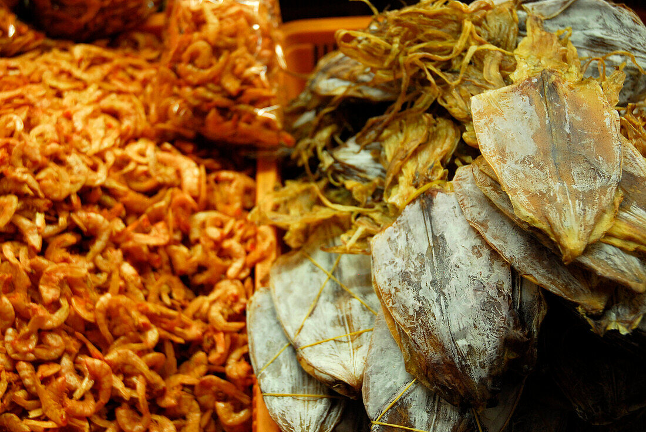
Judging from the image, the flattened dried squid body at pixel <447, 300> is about 19.4 cm long.
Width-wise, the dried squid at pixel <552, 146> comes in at 11.5 cm.
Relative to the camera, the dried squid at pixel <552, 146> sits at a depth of 55.0 cm.
